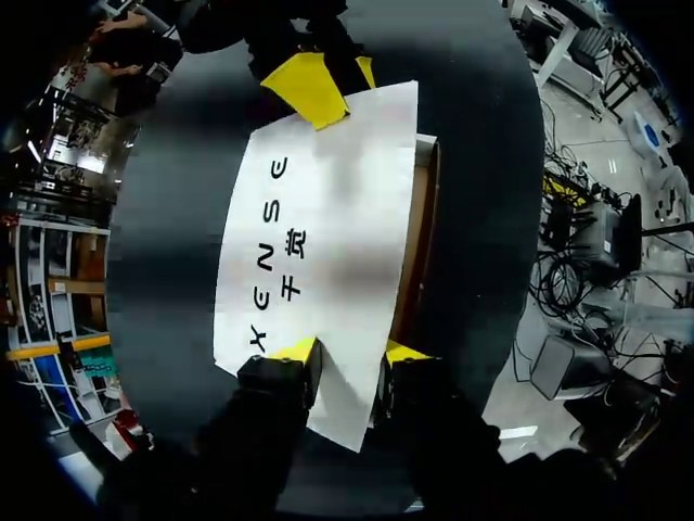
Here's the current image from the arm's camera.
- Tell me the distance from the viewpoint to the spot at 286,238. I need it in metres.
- About 0.112 m.
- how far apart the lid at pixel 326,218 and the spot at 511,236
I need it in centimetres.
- roughly 14.2 cm
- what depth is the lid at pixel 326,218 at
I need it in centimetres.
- The camera is 10.0 cm from the lid at pixel 326,218.
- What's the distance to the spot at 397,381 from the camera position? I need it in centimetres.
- It's 6.8 cm away.
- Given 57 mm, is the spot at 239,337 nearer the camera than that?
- no
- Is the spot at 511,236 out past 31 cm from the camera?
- no
